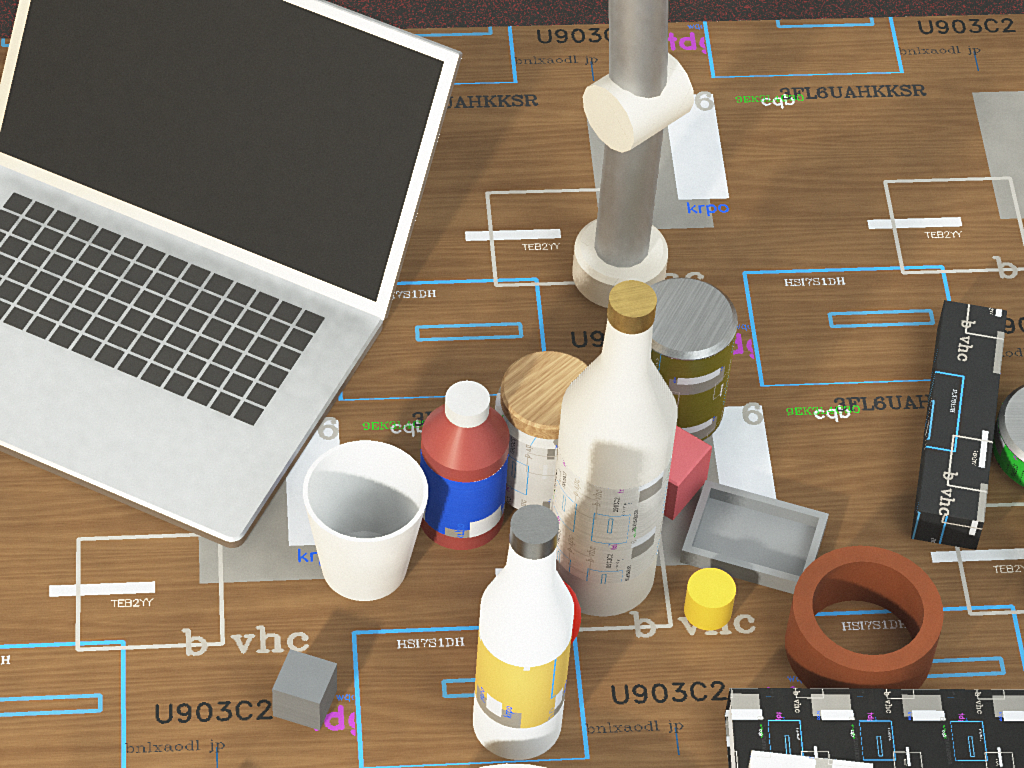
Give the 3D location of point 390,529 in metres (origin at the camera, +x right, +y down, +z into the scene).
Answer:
(-0.085, 0.101, 2.221)

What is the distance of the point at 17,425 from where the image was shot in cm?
226.4

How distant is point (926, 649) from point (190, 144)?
662 mm

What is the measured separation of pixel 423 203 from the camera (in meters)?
2.424

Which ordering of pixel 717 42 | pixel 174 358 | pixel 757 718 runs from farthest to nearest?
1. pixel 717 42
2. pixel 174 358
3. pixel 757 718

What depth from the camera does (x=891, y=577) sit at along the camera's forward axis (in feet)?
7.174

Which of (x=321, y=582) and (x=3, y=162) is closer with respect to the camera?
(x=321, y=582)

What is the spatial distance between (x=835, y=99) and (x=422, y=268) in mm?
372

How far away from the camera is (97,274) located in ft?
7.711

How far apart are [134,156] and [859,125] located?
1.862 feet

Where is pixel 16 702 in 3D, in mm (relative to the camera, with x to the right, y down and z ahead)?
(-333, 214, 2138)

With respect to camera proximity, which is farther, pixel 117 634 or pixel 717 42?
pixel 717 42

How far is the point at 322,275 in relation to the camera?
234.6 cm

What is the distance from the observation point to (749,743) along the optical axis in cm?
210.3

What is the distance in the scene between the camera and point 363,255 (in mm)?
2330

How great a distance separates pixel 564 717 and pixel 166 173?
1.730 ft

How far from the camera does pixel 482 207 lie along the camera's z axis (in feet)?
7.955
